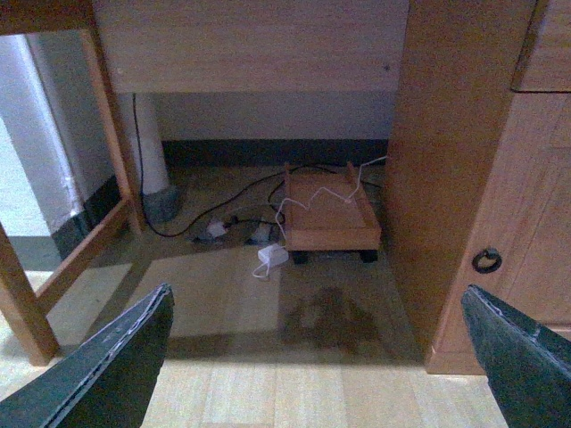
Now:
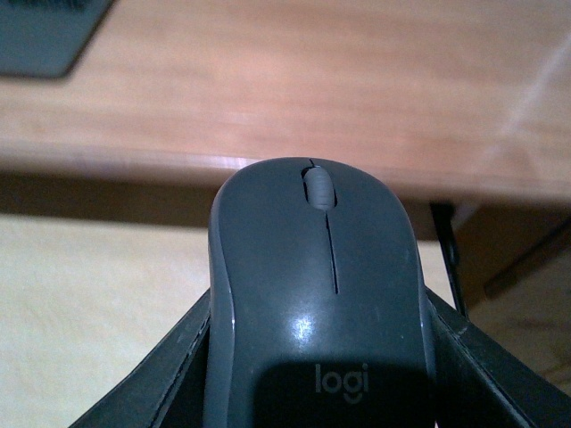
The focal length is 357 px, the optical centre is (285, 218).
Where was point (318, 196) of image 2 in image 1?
out of view
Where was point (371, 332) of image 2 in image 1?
moved
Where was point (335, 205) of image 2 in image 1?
out of view
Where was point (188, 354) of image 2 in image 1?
on the gripper
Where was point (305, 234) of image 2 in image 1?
out of view
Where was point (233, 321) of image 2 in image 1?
moved
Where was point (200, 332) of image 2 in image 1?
on the gripper
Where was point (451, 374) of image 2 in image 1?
on the gripper
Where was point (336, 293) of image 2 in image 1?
out of view
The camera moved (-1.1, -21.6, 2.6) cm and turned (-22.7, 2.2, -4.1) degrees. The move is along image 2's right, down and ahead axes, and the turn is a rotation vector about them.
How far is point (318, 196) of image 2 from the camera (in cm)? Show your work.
In image 1: out of view, so can't triangulate
Estimated depth ≈ 9.4 cm
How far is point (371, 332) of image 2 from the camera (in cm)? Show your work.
In image 1: it moved, so can't triangulate
Estimated depth ≈ 7.6 cm
